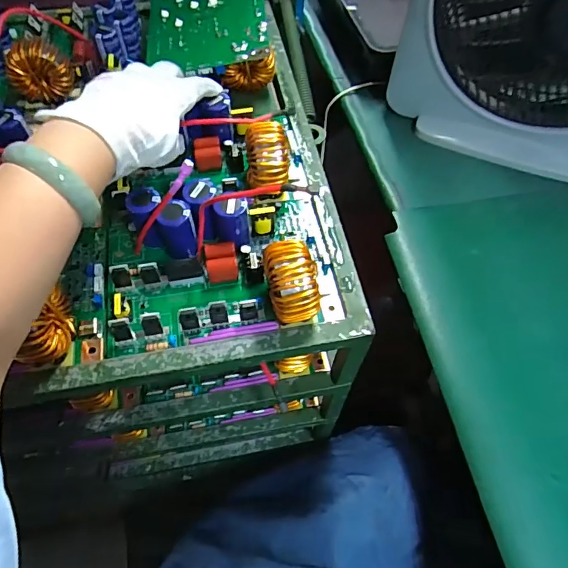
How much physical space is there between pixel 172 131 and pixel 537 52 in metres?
0.432

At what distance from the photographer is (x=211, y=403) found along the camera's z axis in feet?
1.505

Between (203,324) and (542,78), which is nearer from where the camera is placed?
(203,324)

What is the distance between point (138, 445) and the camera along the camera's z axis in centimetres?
55.1

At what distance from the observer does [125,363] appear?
1.167ft

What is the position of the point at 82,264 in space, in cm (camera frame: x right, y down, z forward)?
(-18.5, -1.8, 41.2)

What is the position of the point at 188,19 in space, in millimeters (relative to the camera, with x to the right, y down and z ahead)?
(-111, -308, 521)

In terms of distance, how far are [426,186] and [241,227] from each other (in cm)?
32.3

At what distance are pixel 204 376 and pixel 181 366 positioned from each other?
130 millimetres

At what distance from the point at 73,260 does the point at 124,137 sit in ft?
0.475

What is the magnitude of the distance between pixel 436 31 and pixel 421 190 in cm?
19.6

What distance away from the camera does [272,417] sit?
57.3 centimetres

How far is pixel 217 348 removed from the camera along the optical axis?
364 millimetres

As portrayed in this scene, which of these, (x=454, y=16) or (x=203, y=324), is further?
(x=454, y=16)

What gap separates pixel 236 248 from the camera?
1.316 feet

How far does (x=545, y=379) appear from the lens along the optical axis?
49.5 cm

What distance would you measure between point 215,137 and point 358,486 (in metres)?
0.441

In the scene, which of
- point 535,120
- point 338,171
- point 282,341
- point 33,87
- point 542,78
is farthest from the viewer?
point 338,171

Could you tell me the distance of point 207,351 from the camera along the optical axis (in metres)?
0.363

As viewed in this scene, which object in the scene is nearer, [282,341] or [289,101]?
[282,341]

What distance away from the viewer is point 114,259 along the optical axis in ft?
1.354

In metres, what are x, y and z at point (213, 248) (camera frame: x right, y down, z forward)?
(-0.062, -0.031, 0.394)

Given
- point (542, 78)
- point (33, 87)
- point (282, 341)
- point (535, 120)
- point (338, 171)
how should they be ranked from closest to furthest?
point (282, 341) < point (33, 87) < point (542, 78) < point (535, 120) < point (338, 171)
